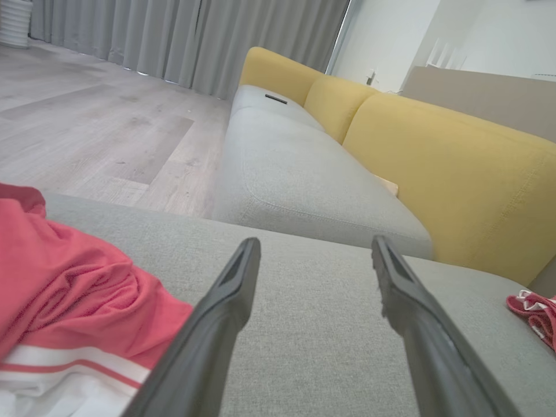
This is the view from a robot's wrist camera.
The distance from the camera to the yellow backrest at pixel <464, 179> is 2.4 ft.
Seen from the camera, the spot at <119, 174> lies at a depth of 3.9 ft.
Looking at the spot at <123, 69> and the spot at <65, 103>, the camera sits closer to the spot at <65, 103>.
Out of the spot at <106, 175> and the spot at <208, 76>, the one further from the camera is the spot at <208, 76>.
By my estimate, the spot at <320, 57> is 11.1 ft from the camera.
Measured from the camera, the spot at <237, 208> is 2.0 ft away.
As the crow flies, the spot at <320, 57> to the yellow backrest at pixel <464, 179> is 10.4 ft.
In the real scene, the spot at <65, 103> and the spot at <208, 76> are separated by 6.4 ft, point to point.
